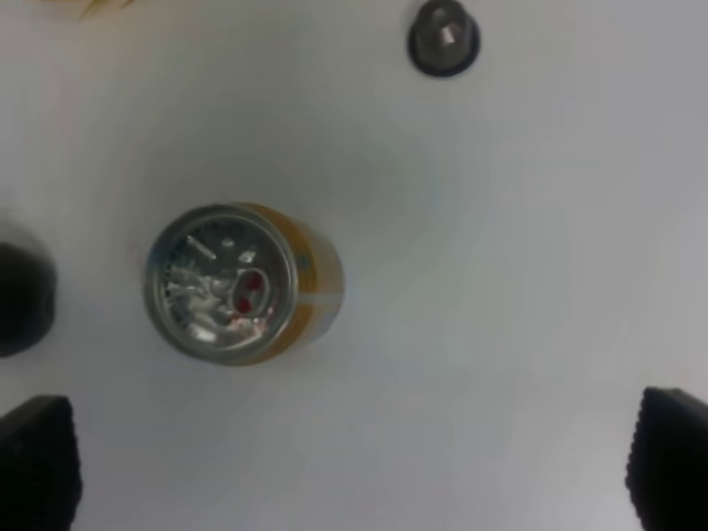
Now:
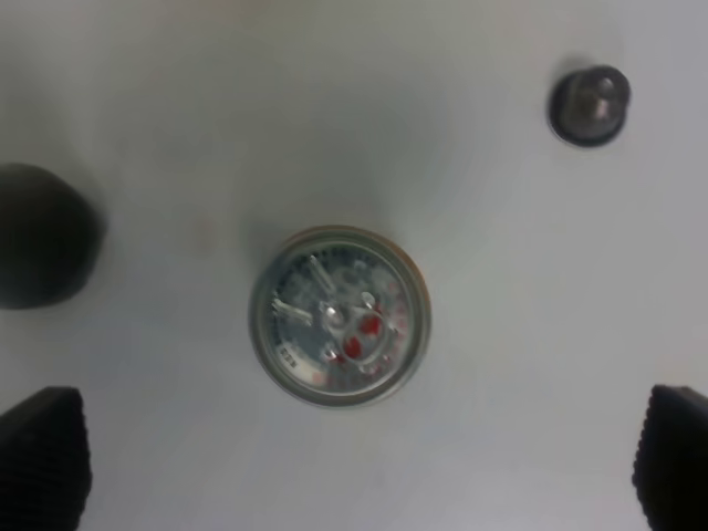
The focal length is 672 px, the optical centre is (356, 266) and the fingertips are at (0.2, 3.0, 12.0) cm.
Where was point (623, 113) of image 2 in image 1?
[474, 35]
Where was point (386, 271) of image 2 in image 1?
[253, 230]
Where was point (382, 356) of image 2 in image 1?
[269, 306]
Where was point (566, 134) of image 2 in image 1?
[429, 69]
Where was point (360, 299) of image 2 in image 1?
[238, 261]
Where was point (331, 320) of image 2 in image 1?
[219, 286]
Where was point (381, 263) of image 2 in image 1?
[247, 225]
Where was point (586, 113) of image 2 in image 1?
[435, 45]
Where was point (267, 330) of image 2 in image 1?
[165, 309]
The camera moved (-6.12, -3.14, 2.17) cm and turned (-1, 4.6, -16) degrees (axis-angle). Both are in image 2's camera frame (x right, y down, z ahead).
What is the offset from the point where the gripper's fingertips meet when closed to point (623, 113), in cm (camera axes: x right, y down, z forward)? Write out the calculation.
Match in image 1: (474, 35)
Lens distortion: small
Without the rotation = (474, 35) rotated by (1, -4.6, 16) degrees = (480, 59)
Parallax in x = 480 - 623 = -143 px
Pixels from centre = 480 - 356 = 124 px
Depth = (focal length * move right - pixels from centre * move ahead) / parallax = (672 * (-6.12) - 124 * 2.17) / (-143) = (-4112.64 - 269.08) / (-143) = -4381.72 / (-143) = 30.6 cm
Right of the camera ≈ 12.0 cm
Down from the camera ≈ -6.9 cm
From the fingertips = (right, down, depth) - fingertips = (12.0, -6.9, 30.6) - (0.2, 3.0, 12.0) = (11.8, -9.9, 18.6) cm
Would closing now pinch that exact spot? no
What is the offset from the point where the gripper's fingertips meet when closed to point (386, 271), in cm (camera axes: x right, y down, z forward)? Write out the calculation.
Match in image 1: (253, 230)
Lens distortion: small
Without the rotation = (253, 230) rotated by (1, -4.6, 16) degrees = (213, 183)
Parallax in x = 213 - 386 = -173 px
Pixels from centre = 213 - 356 = -143 px
Depth = (focal length * move right - pixels from centre * move ahead) / parallax = (672 * (-6.12) - (-143) * 2.17) / (-173) = (-4112.64 - (-310.31)) / (-173) = -3802.33 / (-173) = 22.0 cm
Right of the camera = (x - centre x) * depth / focal length = (386 - 356) * 22.0 / 672 = 1.0 cm
Down from the camera = (y - centre y) * depth / focal length = (271 - 266) * 22.0 / 672 = 0.2 cm
From the fingertips = (right, down, depth) - fingertips = (1.0, 0.2, 22.0) - (0.2, 3.0, 12.0) = (0.8, -2.8, 10.0) cm
Would closing now pinch that exact spot? no
